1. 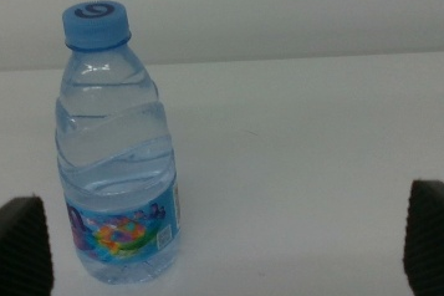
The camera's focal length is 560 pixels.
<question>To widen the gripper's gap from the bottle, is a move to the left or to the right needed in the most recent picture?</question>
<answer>right</answer>
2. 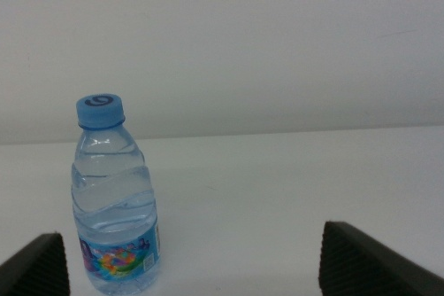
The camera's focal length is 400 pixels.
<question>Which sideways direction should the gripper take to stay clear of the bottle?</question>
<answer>right</answer>
